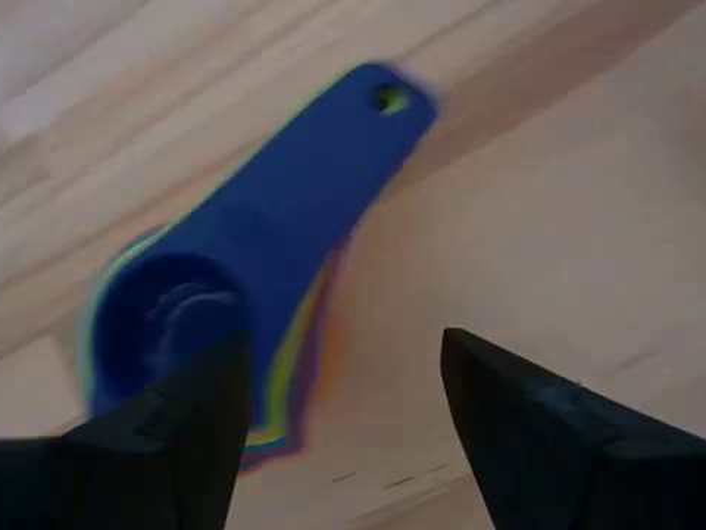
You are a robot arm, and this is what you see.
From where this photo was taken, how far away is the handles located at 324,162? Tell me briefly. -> Somewhere near 133mm.
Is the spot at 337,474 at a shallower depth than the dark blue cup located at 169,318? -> no
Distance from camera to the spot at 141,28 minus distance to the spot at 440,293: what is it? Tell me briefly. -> Around 31mm, I think.
